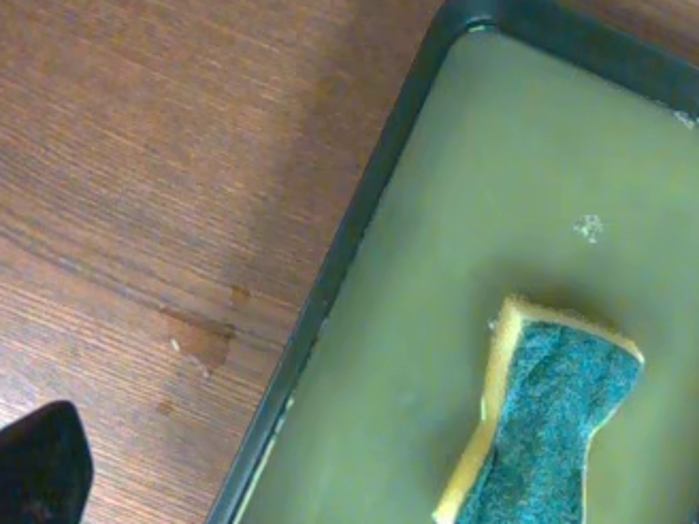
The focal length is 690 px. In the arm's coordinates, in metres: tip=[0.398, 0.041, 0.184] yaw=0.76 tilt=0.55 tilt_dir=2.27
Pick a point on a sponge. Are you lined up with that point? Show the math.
Sponge: pixel (563, 373)
Spot straight below the gripper: (413, 315)
Error right in the image ≈ 0.056 m
Error up in the image ≈ -0.019 m
Image right, in the arm's axes = (cos(yaw), sin(yaw)) = (cos(0.76), sin(0.76)) = (0.725, 0.689)
Image up, in the arm's axes = (-sin(yaw), cos(yaw)) = (-0.689, 0.725)
Move = error right × image right + error up × image up = 0.056 × (0.725, 0.689) + (-0.019) × (-0.689, 0.725) = (0.054, 0.025) m
New position = tip + move = (0.398, 0.041) + (0.054, 0.025) = (0.452, 0.066) m
Distance to move = √(0.054² + 0.025²) = 0.060 m
Lined up (within 0.02 m)? 0.060 ≥ 0.02, so no
